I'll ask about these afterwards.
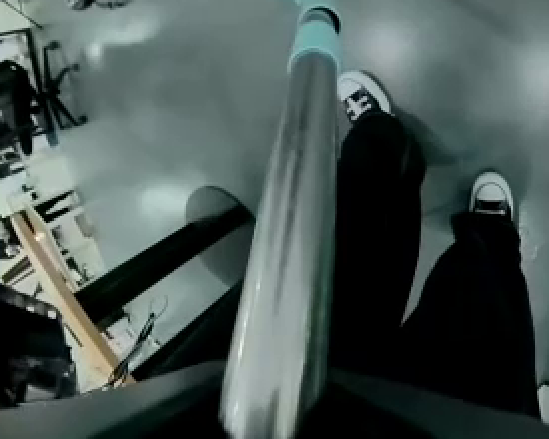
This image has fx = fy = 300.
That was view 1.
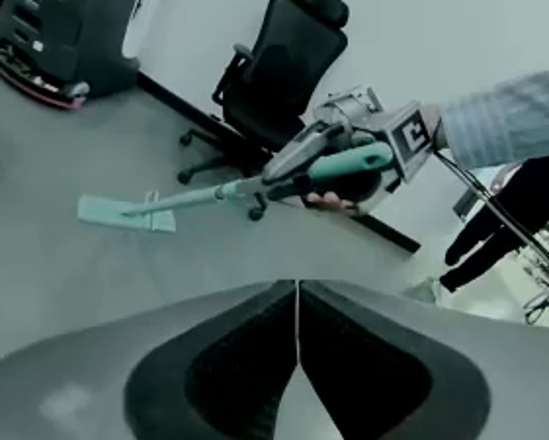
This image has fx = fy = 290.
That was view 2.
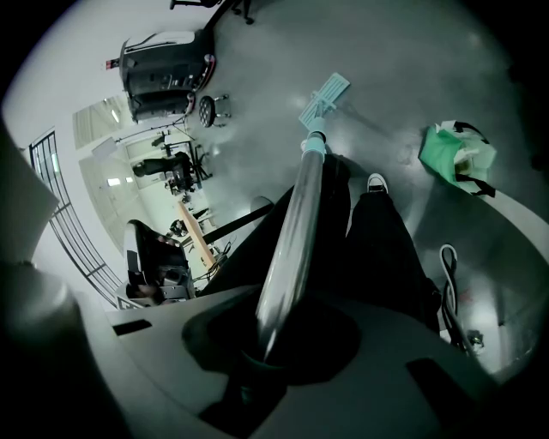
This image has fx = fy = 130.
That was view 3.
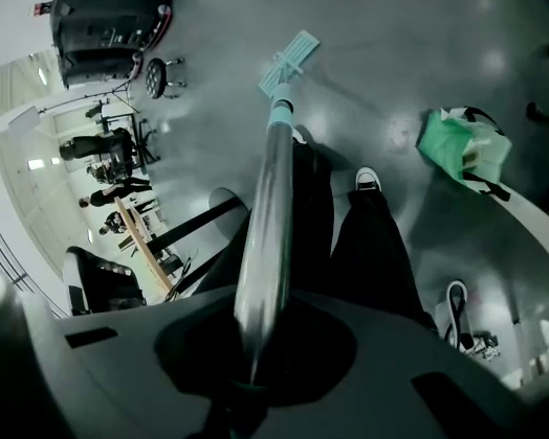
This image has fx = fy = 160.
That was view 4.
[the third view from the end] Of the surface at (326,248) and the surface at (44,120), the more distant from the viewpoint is the surface at (326,248).
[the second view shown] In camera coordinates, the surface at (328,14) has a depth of 1.4 metres.
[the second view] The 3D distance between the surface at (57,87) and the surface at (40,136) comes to 0.3 metres.
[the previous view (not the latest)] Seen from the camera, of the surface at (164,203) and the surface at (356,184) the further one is the surface at (164,203).
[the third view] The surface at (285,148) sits 0.9 metres from the camera.
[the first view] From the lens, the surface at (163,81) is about 1.2 metres away.
